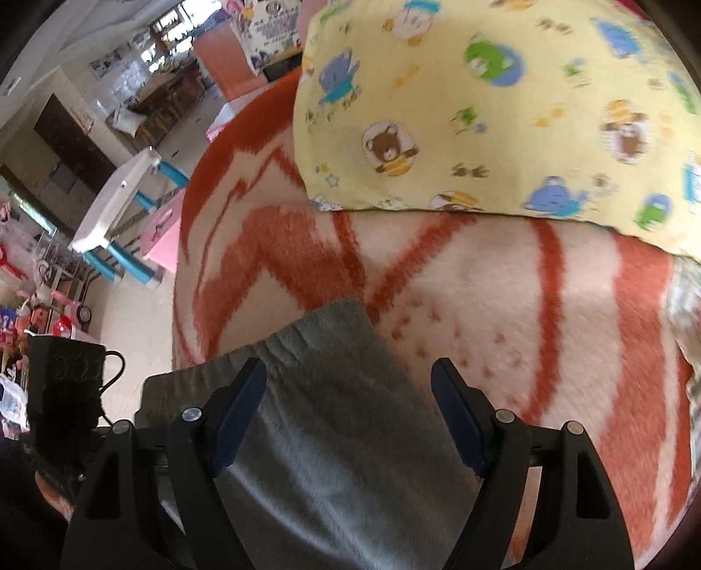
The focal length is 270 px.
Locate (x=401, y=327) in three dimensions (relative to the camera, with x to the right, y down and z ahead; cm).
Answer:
(3.3, 2.3, 16.4)

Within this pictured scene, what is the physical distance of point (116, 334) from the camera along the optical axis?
1.251m

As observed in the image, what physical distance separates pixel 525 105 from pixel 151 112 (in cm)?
479.7

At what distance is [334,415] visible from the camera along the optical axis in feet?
0.440

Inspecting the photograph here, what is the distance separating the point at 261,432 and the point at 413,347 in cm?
10.6

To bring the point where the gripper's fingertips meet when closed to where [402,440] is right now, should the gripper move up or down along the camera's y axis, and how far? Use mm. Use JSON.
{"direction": "down", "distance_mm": 41}

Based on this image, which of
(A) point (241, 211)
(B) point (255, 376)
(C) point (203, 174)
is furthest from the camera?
(C) point (203, 174)

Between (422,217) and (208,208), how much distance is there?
26.5 cm

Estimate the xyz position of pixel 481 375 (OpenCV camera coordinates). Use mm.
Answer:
(78, 50, 138)

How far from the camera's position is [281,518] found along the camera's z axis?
11.3cm

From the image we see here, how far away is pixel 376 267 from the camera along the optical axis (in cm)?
17.5

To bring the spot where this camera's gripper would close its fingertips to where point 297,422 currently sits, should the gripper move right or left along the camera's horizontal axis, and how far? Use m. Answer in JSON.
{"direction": "left", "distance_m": 0.028}

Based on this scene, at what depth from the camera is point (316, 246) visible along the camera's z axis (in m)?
0.191

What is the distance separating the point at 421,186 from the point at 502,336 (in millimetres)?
98

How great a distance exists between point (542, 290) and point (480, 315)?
0.043m

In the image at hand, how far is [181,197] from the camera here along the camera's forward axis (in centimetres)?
112.7

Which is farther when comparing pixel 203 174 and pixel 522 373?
pixel 203 174

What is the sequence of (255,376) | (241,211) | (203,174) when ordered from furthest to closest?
(203,174) > (241,211) > (255,376)

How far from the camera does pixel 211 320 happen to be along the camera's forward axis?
8.68 inches

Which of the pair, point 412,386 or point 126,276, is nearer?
point 412,386

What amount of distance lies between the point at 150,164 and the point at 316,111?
1521 mm

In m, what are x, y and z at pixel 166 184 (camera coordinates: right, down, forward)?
(-1.603, -0.931, 1.867)

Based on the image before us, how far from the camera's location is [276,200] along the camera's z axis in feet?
0.758

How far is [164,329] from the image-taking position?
1080mm

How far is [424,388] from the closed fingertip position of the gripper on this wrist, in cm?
5.2

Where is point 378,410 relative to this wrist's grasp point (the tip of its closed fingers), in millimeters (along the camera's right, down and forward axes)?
(15, 27, 3)

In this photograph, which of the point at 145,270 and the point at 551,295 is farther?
the point at 145,270
